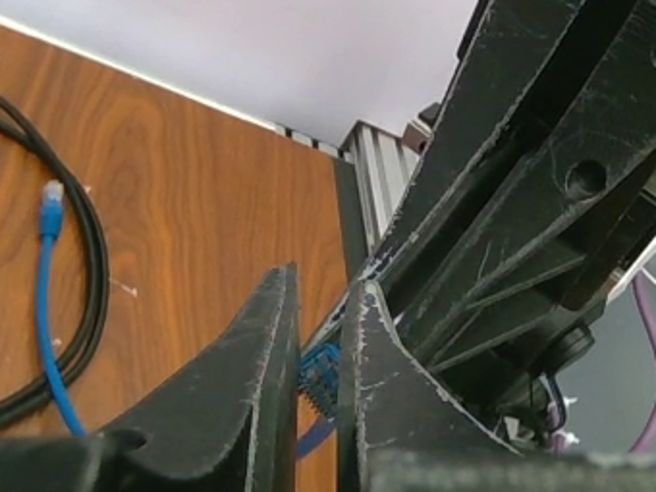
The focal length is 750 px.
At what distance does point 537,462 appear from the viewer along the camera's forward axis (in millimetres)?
33

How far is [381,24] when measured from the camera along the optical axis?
2.281 ft

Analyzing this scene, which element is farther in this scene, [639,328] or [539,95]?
[639,328]

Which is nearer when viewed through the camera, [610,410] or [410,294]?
[410,294]

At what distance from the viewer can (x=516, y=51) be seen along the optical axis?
169 millimetres

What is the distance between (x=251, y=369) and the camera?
96 mm

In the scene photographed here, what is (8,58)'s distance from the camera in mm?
576

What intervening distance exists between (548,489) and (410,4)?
27.37 inches

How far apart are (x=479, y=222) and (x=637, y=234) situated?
51mm

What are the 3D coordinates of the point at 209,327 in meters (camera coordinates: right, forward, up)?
(-0.077, 0.506, -0.052)

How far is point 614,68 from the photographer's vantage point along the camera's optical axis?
0.159 metres

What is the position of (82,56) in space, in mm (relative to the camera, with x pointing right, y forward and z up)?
(-205, 625, 159)

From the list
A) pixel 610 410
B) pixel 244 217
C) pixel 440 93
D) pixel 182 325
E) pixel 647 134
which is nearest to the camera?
pixel 647 134

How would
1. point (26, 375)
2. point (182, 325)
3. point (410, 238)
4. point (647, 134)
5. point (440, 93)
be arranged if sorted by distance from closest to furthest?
point (647, 134), point (410, 238), point (26, 375), point (182, 325), point (440, 93)

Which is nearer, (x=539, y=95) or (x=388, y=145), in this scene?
(x=539, y=95)

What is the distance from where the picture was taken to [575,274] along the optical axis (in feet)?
0.677

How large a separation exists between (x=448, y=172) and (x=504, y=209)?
0.016 m

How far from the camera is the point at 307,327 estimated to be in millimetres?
551

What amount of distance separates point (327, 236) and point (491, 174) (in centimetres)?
45.6

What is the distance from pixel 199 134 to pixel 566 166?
50.2 centimetres

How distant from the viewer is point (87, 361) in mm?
441

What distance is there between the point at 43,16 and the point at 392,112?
13.62 inches

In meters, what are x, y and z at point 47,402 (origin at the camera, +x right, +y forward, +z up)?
(-0.148, 0.416, -0.082)
